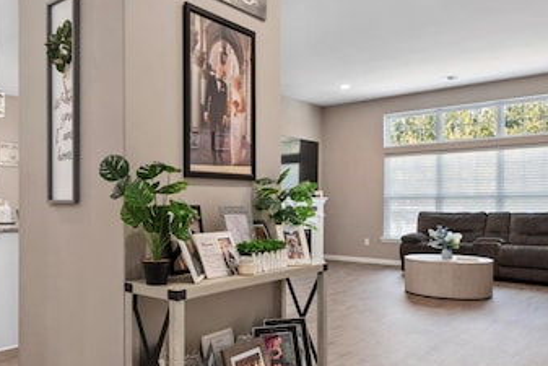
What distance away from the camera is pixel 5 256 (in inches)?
136

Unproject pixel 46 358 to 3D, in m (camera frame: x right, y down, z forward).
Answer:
(-1.10, 0.85, 2.25)

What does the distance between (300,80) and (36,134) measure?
5903 mm

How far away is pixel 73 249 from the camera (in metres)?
2.15

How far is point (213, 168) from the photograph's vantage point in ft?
7.89

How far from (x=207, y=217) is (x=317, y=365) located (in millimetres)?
1010

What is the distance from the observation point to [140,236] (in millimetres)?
2042

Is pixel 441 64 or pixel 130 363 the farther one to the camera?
pixel 441 64

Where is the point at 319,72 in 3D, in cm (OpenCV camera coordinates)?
(60, -157, 752)

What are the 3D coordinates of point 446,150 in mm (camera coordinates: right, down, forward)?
(2720, -505, 8842)

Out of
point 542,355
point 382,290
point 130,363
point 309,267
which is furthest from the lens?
point 382,290

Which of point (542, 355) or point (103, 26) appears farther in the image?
point (542, 355)

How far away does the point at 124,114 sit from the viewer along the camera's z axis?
199 cm

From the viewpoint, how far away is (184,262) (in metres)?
1.98

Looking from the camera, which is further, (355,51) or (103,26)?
(355,51)

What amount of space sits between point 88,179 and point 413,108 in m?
7.76

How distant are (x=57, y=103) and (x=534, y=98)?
7.64m

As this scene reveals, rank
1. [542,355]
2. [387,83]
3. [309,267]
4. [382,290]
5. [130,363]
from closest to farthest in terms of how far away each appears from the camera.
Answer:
[130,363] → [309,267] → [542,355] → [382,290] → [387,83]

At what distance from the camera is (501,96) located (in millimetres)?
8392

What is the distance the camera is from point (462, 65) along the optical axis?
7459mm

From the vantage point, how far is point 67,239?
219 cm

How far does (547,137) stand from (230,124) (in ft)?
22.6

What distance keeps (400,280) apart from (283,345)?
5.07 meters
